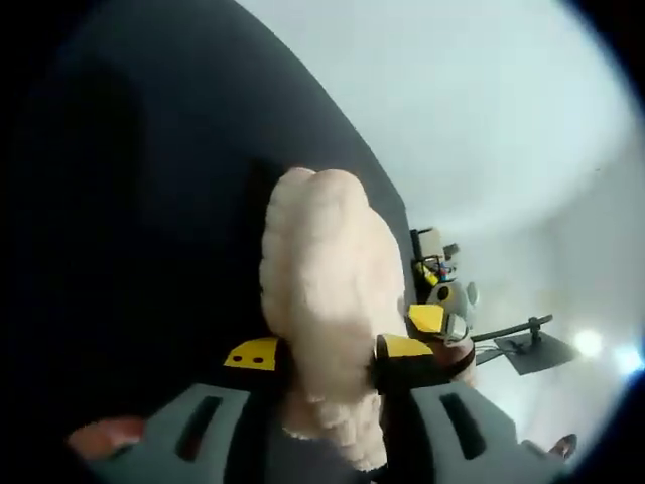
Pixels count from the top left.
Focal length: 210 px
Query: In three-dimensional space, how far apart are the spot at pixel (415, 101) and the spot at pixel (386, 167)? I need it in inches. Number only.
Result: 10.7
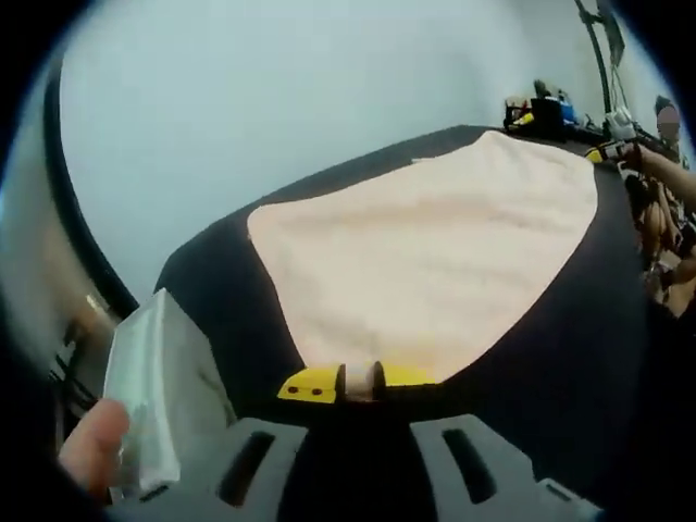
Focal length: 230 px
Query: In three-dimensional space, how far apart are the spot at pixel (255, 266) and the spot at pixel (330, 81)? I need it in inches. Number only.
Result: 22.4
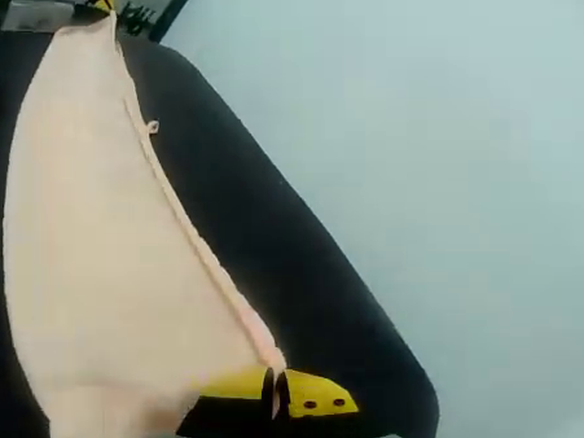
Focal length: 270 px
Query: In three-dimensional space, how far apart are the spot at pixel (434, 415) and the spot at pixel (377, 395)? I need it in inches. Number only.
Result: 6.9
